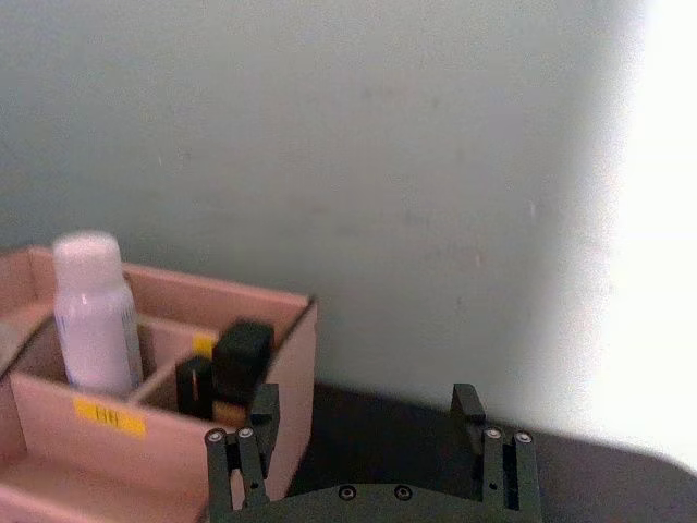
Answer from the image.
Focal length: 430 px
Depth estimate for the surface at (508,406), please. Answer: About 425 mm
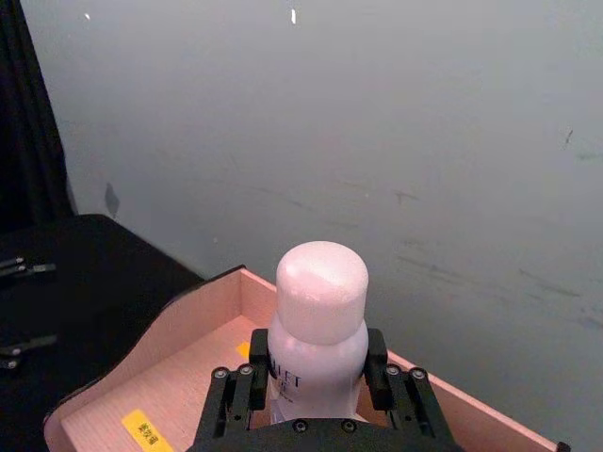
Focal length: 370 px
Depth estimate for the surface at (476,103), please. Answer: About 264 mm
